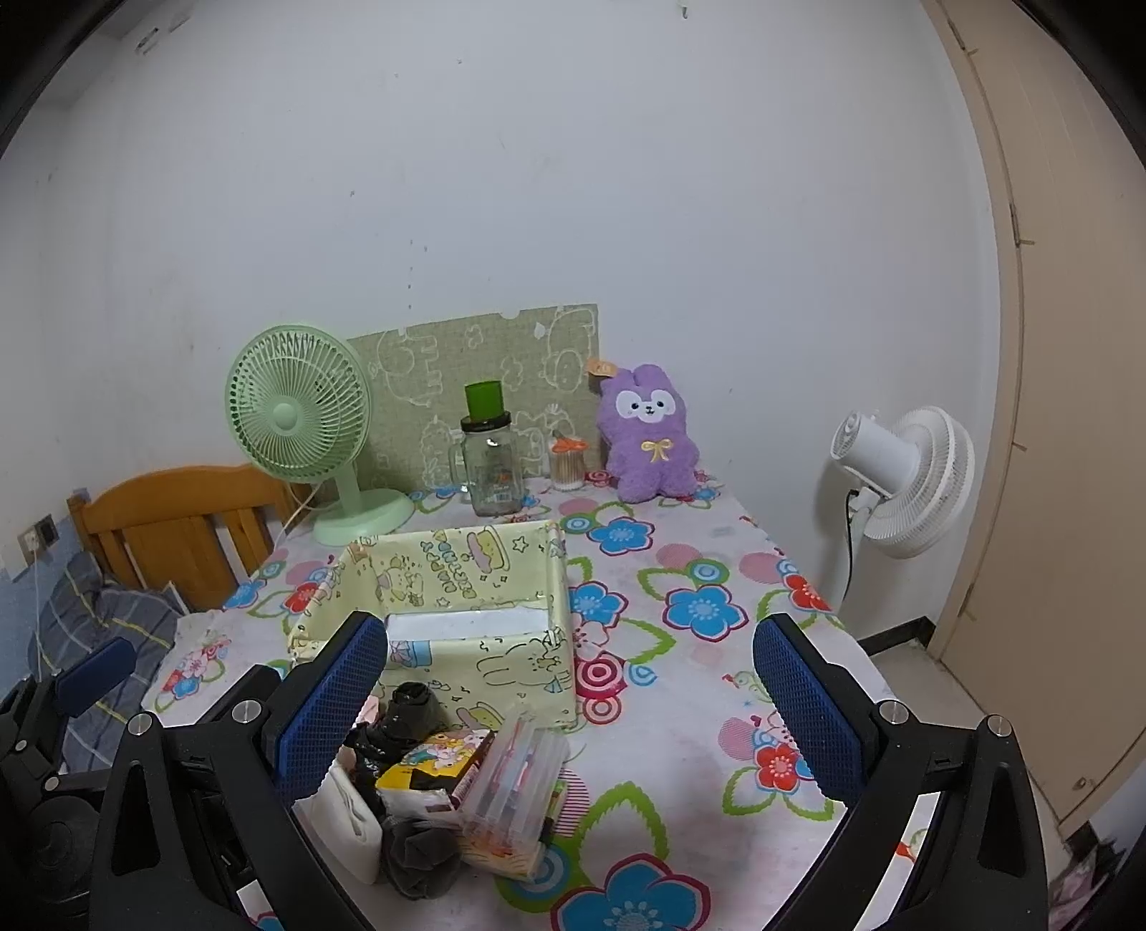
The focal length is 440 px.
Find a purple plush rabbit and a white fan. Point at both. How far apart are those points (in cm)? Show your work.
Purple plush rabbit: at (654, 457), depth ~ 62.3 cm
White fan: at (917, 467), depth ~ 59.6 cm
Offset in the image plane ~ 48.7 cm
Depth offset = 62.3 - 59.6 = 2.7 cm
Straight-line distance = sqrt(offset in the image plane**2 + depth offset**2) = sqrt(48.7**2 + 2.7**2) = 48.8 cm
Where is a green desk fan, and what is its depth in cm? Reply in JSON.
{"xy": [296, 382], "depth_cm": 45.7}
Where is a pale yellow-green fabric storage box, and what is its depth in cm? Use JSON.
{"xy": [511, 563], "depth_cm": 40.2}
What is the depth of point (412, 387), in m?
0.70
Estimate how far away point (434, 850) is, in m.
0.17
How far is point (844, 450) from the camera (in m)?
0.65
